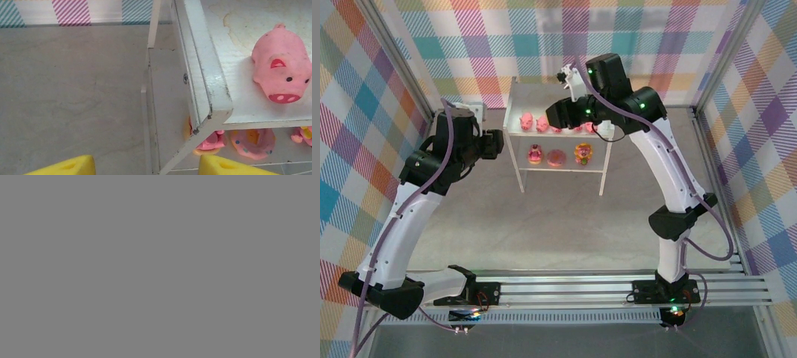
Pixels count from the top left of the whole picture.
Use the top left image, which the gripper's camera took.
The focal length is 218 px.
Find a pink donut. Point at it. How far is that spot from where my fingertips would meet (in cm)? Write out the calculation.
Where the fingertips would meet: at (146, 166), depth ≈ 9.3 cm
Pink donut: at (253, 142), depth ≈ 29.0 cm
Forward = object depth - fingertip depth = 29.0 - 9.3 = 19.7 cm
Right of the fingertips ≈ 14.5 cm
Down from the fingertips ≈ 4.3 cm
Distance = √(forward² + right² + down²) = √(19.7² + 14.5² + 4.3²) = 24.8 cm
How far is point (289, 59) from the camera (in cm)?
12.1
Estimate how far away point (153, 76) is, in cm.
34.3
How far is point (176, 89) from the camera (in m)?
0.335
